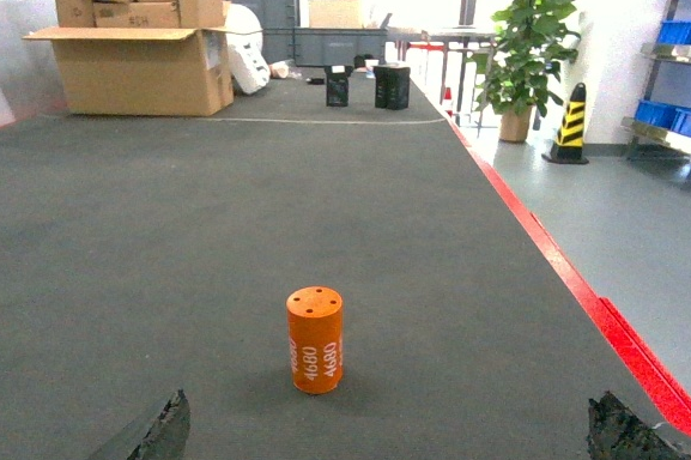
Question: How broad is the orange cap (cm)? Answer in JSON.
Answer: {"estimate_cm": 4.2}

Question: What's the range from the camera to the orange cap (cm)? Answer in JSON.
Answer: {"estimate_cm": 37.5}

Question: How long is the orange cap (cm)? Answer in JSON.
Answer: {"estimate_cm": 9.1}

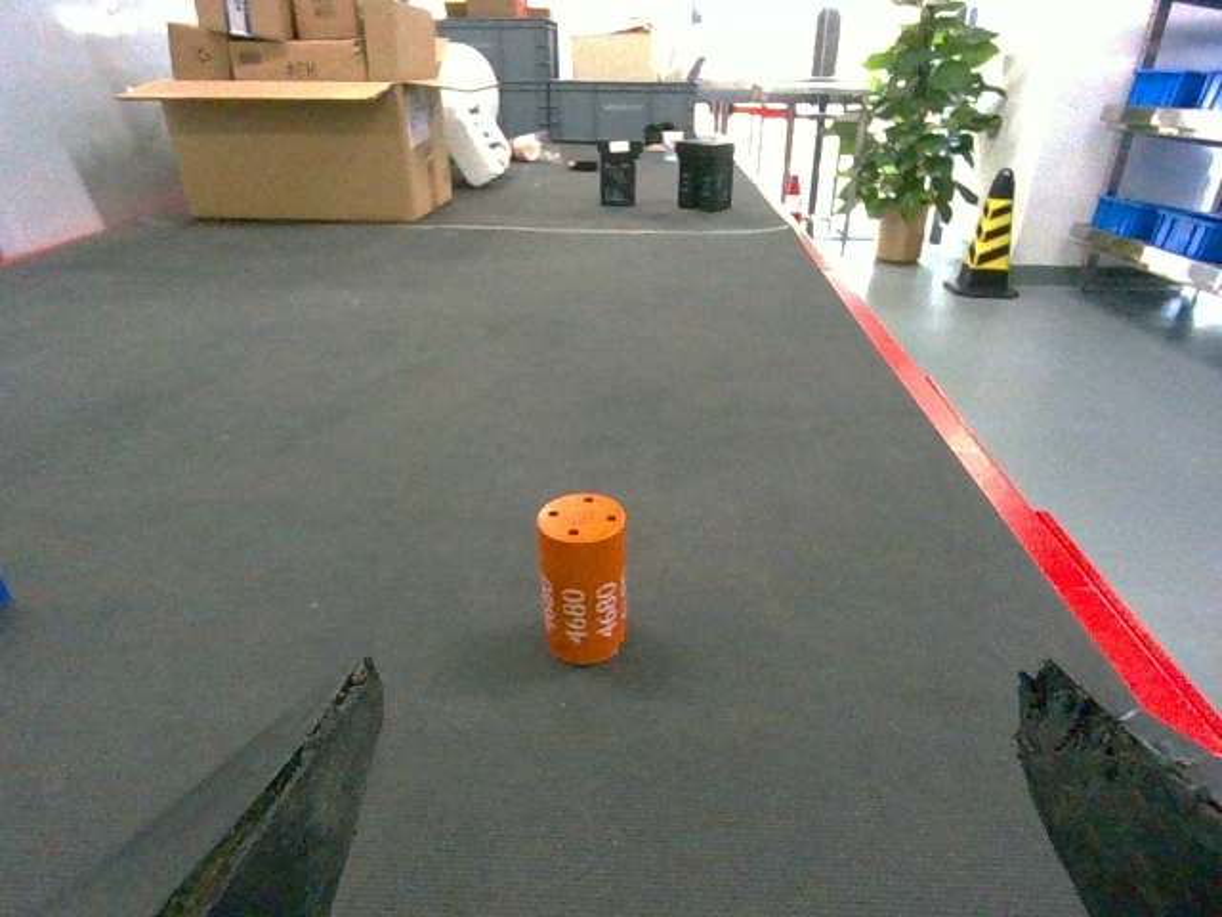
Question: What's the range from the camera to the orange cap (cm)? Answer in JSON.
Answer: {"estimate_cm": 37.3}

